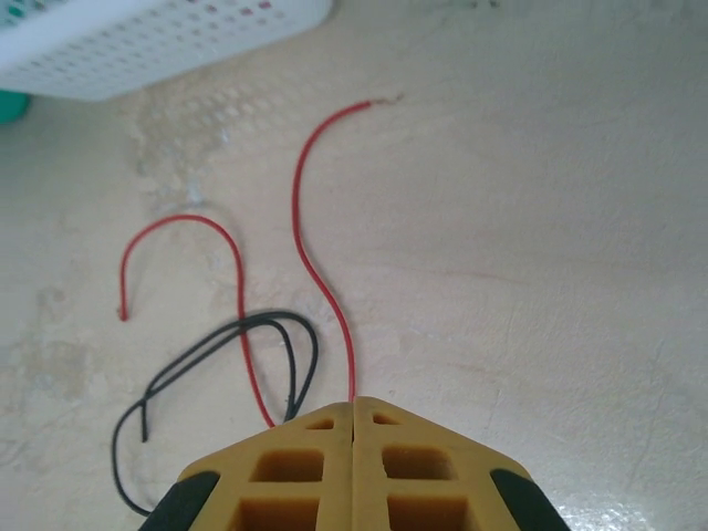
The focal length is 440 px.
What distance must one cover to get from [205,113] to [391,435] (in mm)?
258

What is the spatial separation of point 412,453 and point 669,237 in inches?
6.57

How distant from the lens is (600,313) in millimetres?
186

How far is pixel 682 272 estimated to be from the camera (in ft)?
0.578

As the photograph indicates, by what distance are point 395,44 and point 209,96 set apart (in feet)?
0.404

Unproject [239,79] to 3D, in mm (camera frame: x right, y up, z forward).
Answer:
(-69, 114, 269)

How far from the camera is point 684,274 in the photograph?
176 millimetres

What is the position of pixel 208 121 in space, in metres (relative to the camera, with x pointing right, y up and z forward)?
(-0.091, 0.090, 0.276)

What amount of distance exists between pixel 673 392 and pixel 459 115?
152 millimetres

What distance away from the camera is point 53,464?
310mm

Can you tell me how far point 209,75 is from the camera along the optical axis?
27.8cm

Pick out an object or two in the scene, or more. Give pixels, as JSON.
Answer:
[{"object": "red cable", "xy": [297, 221]}]

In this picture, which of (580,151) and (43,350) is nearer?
(580,151)

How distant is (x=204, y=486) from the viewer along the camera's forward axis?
0.198 ft

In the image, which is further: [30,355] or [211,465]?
[30,355]

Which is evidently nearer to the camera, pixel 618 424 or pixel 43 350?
pixel 618 424

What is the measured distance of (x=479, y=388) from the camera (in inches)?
8.00

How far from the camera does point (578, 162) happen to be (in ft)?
0.635
